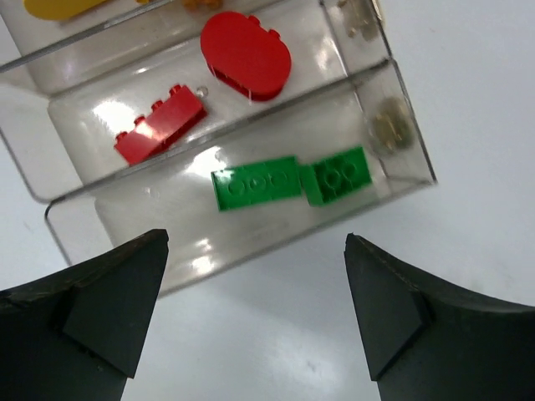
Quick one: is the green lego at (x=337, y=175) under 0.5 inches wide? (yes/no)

no

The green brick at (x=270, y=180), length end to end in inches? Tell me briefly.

It measures roughly 2.5 inches.

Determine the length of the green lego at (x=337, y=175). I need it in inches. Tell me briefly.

My estimate is 2.0 inches.

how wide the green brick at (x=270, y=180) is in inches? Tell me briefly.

It's about 1.1 inches across.

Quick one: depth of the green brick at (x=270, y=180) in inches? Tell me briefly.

9.6 inches or so.

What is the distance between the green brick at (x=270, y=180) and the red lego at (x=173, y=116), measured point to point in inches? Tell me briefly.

approx 3.2 inches

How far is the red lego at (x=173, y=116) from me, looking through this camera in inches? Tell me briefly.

That's 8.5 inches.

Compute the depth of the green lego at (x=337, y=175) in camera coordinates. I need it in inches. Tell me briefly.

9.3 inches or so.

